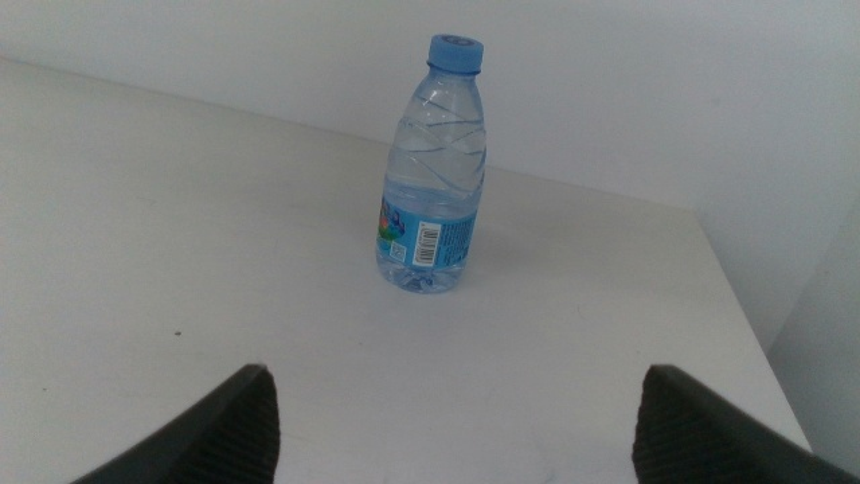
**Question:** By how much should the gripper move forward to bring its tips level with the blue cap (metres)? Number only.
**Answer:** 0.267

